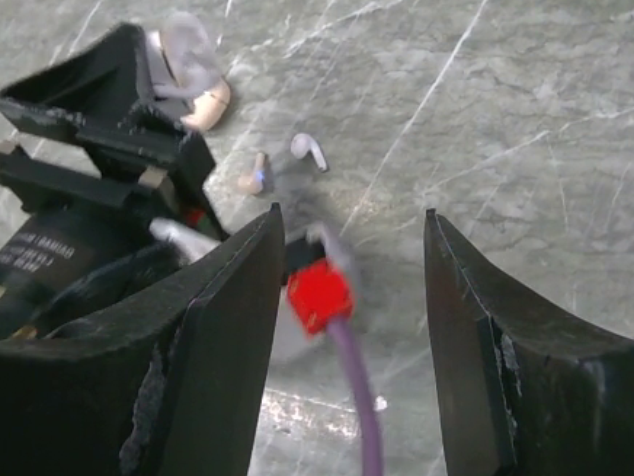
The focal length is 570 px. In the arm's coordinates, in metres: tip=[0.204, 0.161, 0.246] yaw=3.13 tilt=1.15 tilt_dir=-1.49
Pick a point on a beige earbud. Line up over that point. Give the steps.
Beige earbud: at (253, 173)
Spot straight below the gripper: (446, 278)
Error right in the picture ≈ -0.133 m
Error up in the picture ≈ 0.072 m
Picture right, in the arm's axes = (cos(yaw), sin(yaw)) = (cos(3.13), sin(3.13)) = (-1.000, 0.012)
Picture up, in the arm's axes = (-sin(yaw), cos(yaw)) = (-0.012, -1.000)
Move = error right · picture right + error up · picture up = -0.133 · (-1.000, 0.012) + 0.072 · (-0.012, -1.000) = (0.132, -0.074) m
Target = tip + move = (0.204, 0.161) + (0.132, -0.074) = (0.336, 0.087) m
Length of the move = √(0.132² + (-0.074)²) = 0.151 m
Lined up before moving (within 0.02 m)? 0.151 ≥ 0.02, so no
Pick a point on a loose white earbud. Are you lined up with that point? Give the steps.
Loose white earbud: at (301, 146)
Spot straight below the gripper: (446, 278)
Error right in the picture ≈ -0.098 m
Error up in the picture ≈ 0.092 m
Picture right, in the arm's axes = (cos(yaw), sin(yaw)) = (cos(3.13), sin(3.13)) = (-1.000, 0.012)
Picture up, in the arm's axes = (-sin(yaw), cos(yaw)) = (-0.012, -1.000)
Move = error right · picture right + error up · picture up = -0.098 · (-1.000, 0.012) + 0.092 · (-0.012, -1.000) = (0.097, -0.093) m
Target = tip + move = (0.204, 0.161) + (0.097, -0.093) = (0.301, 0.068) m
Length of the move = √(0.097² + (-0.093)²) = 0.134 m
Lined up (within 0.02 m)? 0.134 ≥ 0.02, so no
